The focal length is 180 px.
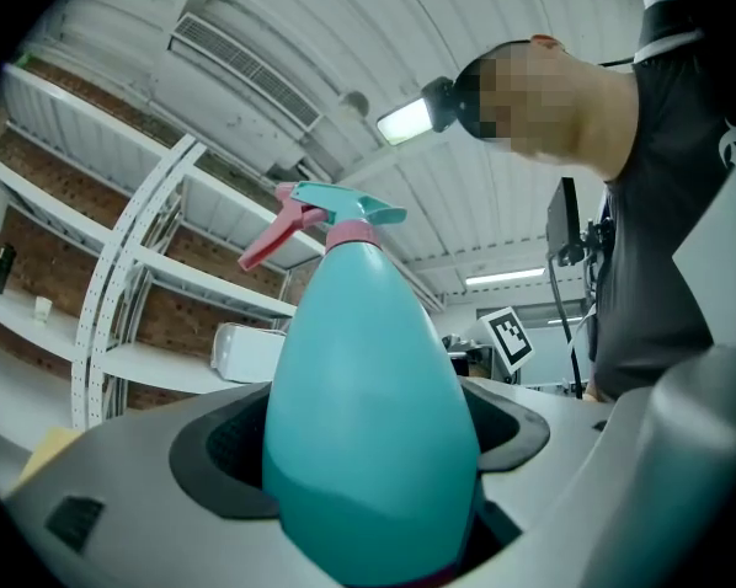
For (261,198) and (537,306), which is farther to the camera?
(537,306)

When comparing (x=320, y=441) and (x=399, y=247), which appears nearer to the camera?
(x=320, y=441)

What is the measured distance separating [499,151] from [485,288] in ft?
10.186

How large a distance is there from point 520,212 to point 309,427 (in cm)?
266.8

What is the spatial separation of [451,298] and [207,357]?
4.596m

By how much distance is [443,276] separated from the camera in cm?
354.1

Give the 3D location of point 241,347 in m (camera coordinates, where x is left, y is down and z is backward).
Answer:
(0.569, 0.246, -0.736)

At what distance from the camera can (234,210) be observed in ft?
2.805

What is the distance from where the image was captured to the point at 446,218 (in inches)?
83.16

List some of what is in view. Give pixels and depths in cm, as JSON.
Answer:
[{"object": "bottle", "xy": [369, 429], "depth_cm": 5.4}]

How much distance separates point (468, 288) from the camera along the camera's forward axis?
3.862m

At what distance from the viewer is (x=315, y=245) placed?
111.3cm

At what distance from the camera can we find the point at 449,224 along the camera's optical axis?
219.5cm

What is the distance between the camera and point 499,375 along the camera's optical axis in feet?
0.527

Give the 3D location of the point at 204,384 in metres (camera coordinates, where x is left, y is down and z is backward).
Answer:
(0.651, 0.369, -0.565)

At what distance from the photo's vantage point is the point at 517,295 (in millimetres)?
3383

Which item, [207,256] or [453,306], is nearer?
[207,256]

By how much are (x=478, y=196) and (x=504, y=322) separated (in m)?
2.121
